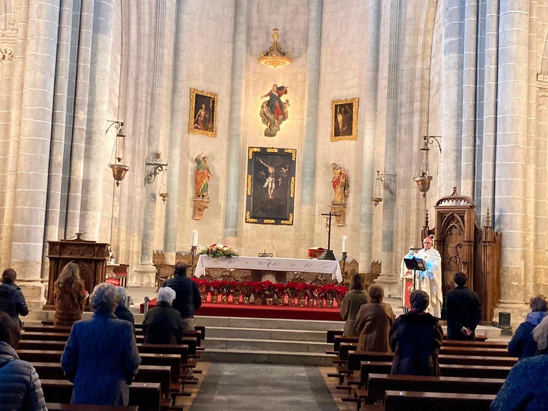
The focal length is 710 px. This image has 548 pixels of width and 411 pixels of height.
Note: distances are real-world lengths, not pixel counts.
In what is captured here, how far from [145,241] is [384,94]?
8.58 metres

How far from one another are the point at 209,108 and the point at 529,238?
13452mm

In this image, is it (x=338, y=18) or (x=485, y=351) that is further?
(x=338, y=18)

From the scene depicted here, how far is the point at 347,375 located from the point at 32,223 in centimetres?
771

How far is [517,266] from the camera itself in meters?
13.1

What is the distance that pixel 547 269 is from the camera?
1444 centimetres

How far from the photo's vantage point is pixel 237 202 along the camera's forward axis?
2452cm

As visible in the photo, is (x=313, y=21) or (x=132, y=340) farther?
(x=313, y=21)

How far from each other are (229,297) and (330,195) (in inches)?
431

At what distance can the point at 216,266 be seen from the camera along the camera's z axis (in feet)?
49.4

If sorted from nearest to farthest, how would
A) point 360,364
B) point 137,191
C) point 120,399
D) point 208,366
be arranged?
point 120,399 < point 360,364 < point 208,366 < point 137,191

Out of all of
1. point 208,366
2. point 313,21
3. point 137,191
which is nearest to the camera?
point 208,366

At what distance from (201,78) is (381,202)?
750cm

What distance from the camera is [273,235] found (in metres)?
24.9

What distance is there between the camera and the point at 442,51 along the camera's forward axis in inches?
626

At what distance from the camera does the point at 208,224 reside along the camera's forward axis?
24172 millimetres

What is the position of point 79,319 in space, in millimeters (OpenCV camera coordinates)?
(-2644, 1547, 9617)

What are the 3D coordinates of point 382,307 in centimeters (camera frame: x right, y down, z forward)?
(121, 114, 790)

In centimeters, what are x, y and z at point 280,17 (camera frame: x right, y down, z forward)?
(24, -686, 2580)

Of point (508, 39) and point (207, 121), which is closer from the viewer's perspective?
point (508, 39)

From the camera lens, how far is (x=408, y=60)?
832 inches

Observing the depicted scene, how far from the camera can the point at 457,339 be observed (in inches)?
357

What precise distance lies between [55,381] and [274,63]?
2046 centimetres
